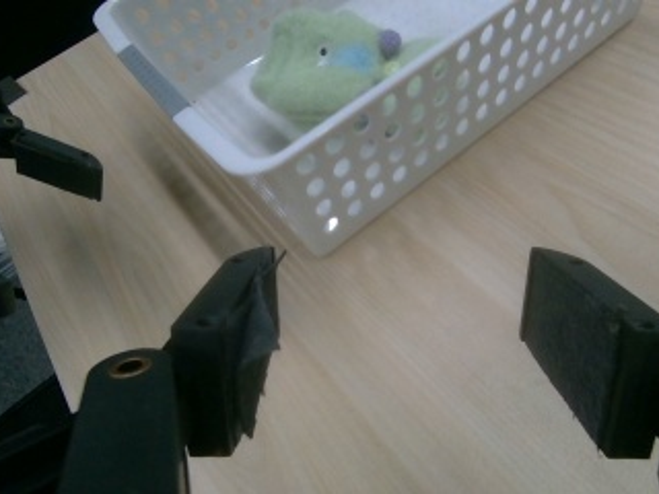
The spot at (653, 291) sits 187 mm from the camera.
Relative to the camera, the spot at (635, 336) sits at a depth of 65 mm.
Of the spot at (470, 147) and the spot at (7, 394), the one sitting further away is the spot at (7, 394).
